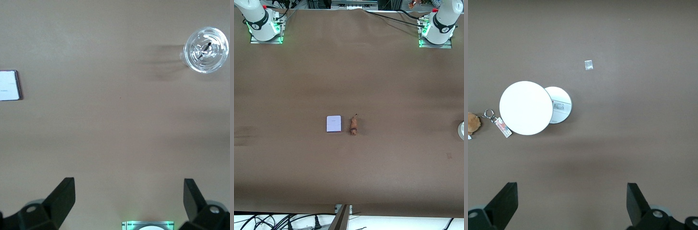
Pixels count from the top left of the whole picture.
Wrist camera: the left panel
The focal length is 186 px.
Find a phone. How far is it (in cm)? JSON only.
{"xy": [4, 86], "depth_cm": 53.7}
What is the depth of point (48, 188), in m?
0.649
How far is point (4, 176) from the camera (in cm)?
63.1
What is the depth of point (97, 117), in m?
0.588
